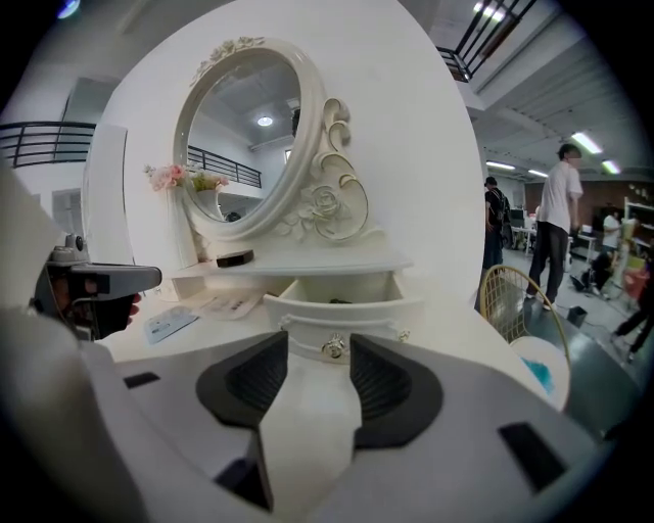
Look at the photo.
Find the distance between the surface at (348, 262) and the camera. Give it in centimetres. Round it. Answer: 22
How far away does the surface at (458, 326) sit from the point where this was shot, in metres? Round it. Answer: 0.17
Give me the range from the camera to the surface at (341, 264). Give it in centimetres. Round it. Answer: 21
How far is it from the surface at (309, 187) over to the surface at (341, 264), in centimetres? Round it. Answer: 19
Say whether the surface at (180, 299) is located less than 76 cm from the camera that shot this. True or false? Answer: True.
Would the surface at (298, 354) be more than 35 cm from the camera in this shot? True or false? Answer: False.
